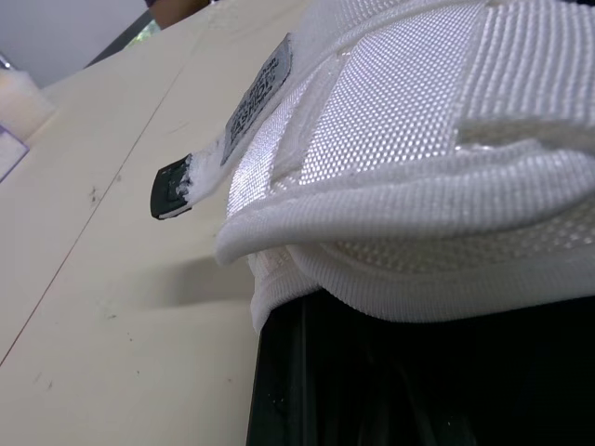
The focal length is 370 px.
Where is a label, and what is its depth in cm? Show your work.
Pixel: (273, 73)
Endpoints: (224, 146), (289, 49)
Size in the image = sqrt((289 - 224)^2 + (146 - 49)^2) = 117 px
Real size: about 3.5 cm
Distance from the camera = focal length * real size / size in the image = 370 * 3.5 / 117 = 11.1 cm
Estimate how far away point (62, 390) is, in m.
0.135
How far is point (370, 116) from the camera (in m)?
0.062
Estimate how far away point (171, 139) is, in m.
0.241
